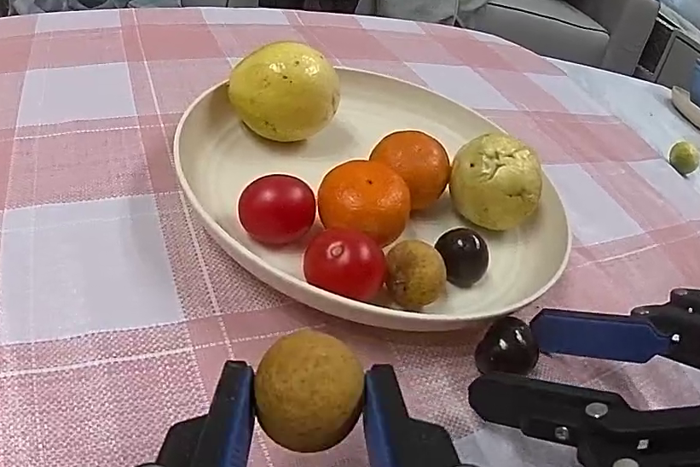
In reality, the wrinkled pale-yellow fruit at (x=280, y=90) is 2 inches wide.
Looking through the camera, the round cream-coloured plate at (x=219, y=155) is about 10 inches away.
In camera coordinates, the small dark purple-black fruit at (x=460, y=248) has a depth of 8 inches.
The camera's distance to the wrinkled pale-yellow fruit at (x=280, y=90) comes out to 10 inches.
